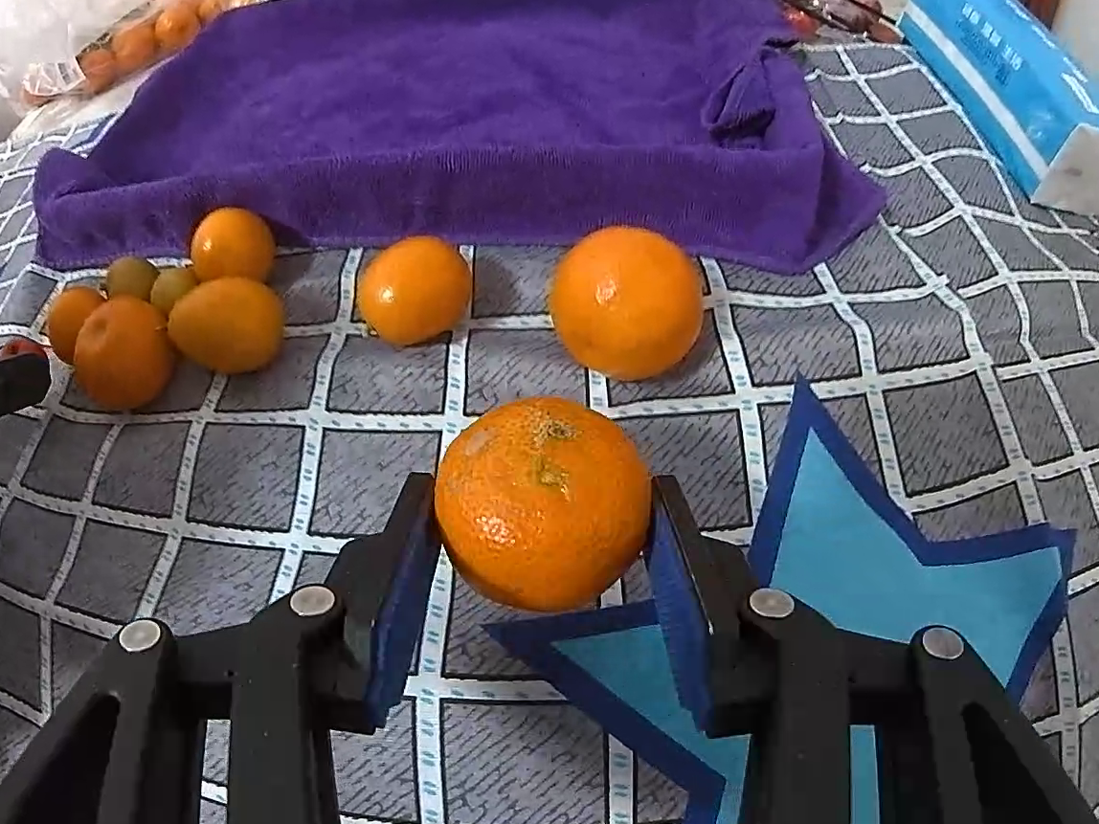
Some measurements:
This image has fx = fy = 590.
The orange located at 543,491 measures 3.8 cm across.
